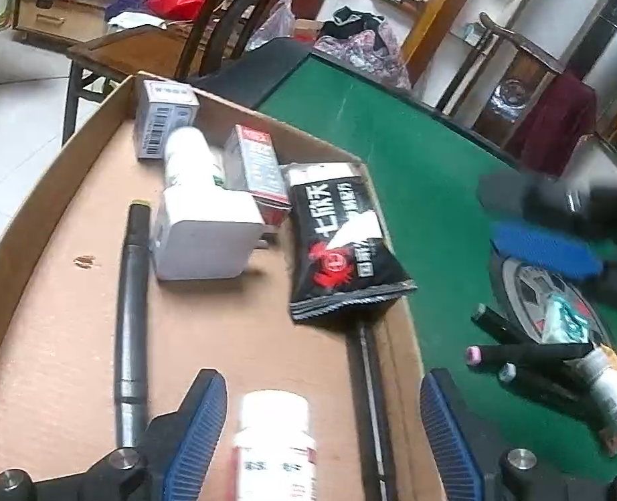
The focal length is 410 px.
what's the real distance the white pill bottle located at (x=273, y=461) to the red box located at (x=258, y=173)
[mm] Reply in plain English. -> It's about 173 mm.
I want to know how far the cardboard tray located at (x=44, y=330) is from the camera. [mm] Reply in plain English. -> I'd say 151 mm.
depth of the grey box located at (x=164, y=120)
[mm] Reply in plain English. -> It's about 241 mm away.
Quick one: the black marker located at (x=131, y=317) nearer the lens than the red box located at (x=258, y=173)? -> yep
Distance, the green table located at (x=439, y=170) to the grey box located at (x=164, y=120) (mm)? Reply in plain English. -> 354 mm
